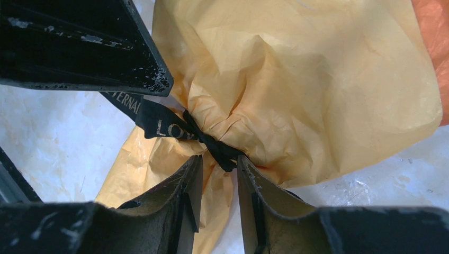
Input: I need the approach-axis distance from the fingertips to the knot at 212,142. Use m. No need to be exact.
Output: 0.01 m
